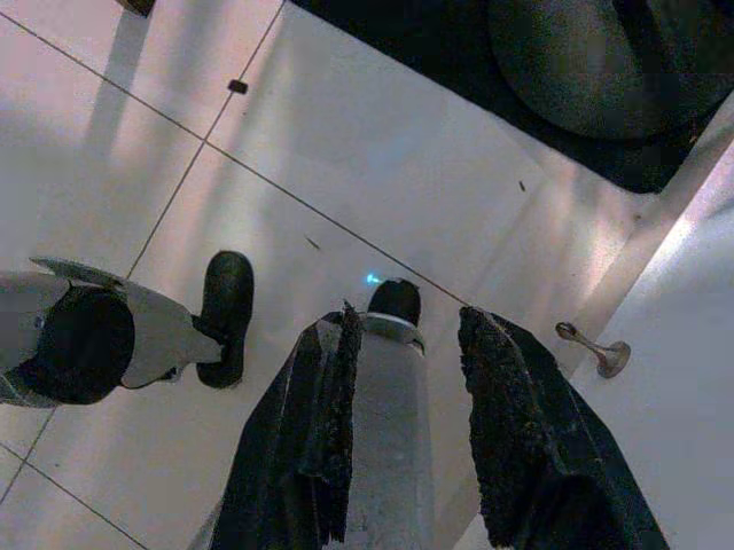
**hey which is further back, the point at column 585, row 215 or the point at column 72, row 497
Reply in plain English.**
The point at column 72, row 497 is further away.

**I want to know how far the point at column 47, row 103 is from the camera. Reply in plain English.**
Roughly 71.8 centimeters from the viewpoint.

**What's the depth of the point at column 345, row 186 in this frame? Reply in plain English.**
Somewhere near 66.2 centimeters.

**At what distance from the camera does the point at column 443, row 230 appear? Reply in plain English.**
64.8 centimeters.

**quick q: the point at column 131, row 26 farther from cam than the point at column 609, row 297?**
Yep.

